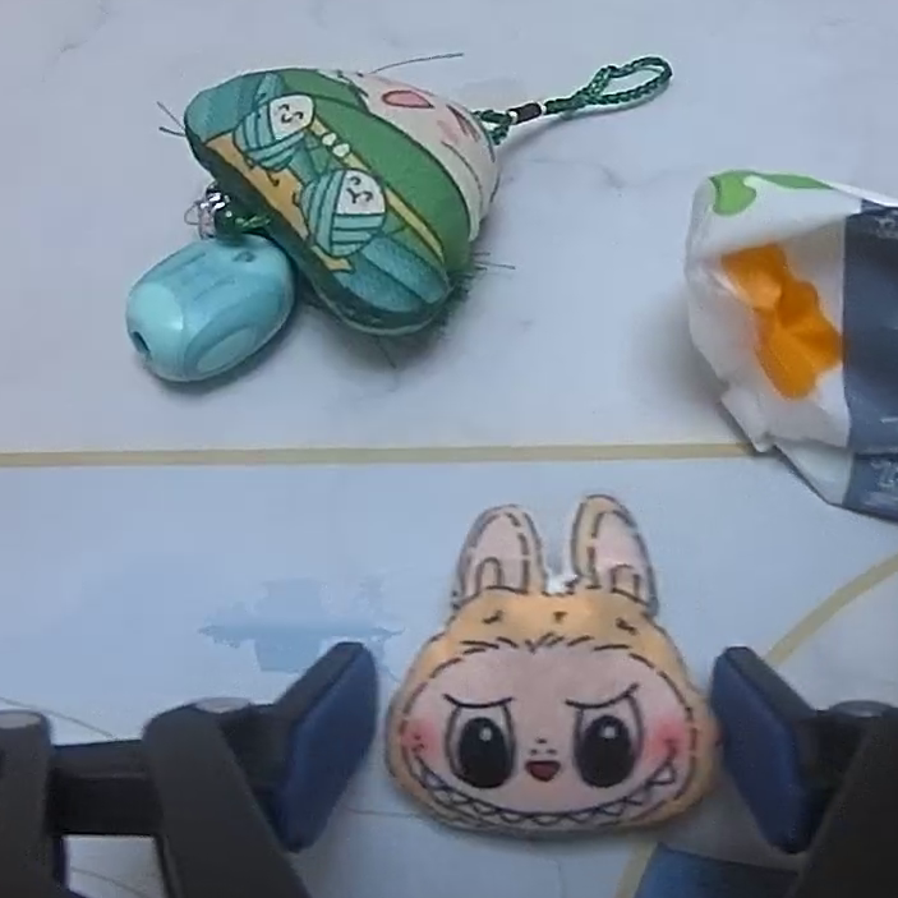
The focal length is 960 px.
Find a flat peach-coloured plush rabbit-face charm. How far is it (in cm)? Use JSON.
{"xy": [551, 731], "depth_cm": 13.4}
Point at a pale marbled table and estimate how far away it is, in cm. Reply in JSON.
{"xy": [829, 9], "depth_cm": 32.6}
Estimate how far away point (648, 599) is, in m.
0.148
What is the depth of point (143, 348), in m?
0.189
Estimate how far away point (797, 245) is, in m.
0.168
